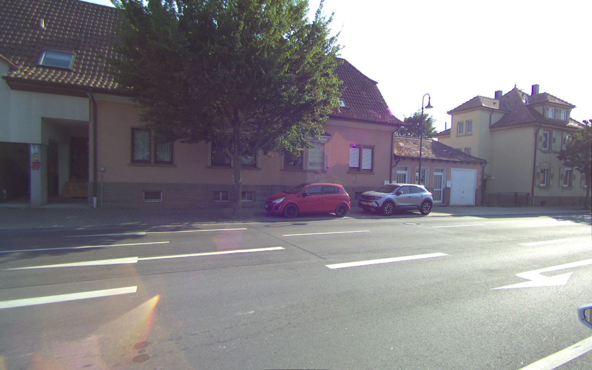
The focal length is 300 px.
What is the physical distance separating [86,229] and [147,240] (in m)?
2.72

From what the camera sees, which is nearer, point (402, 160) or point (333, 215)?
point (333, 215)

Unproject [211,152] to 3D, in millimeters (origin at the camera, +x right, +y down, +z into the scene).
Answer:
(-4349, -1667, 15219)

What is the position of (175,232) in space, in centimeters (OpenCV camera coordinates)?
(-345, 121, 855)

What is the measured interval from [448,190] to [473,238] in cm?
1396

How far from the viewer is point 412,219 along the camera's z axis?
1277cm

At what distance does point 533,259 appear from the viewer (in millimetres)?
6248

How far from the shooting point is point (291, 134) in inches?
547

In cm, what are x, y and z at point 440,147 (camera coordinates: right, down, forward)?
(1041, -283, 2228)

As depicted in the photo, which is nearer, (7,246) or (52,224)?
(7,246)

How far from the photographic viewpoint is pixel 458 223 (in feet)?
38.4

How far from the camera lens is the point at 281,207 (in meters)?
12.8

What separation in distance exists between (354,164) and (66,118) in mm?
14447

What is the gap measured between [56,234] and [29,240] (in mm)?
910

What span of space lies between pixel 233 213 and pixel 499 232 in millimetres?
9562

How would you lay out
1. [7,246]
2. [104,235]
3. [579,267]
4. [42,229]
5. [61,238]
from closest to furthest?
1. [579,267]
2. [7,246]
3. [61,238]
4. [104,235]
5. [42,229]

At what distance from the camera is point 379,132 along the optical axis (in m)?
18.7

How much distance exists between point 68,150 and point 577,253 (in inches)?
810

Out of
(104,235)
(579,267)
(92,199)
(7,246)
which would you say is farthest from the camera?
(92,199)

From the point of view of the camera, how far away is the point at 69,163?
15772 millimetres

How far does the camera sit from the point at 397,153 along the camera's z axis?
751 inches

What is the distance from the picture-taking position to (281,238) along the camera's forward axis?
8003 millimetres
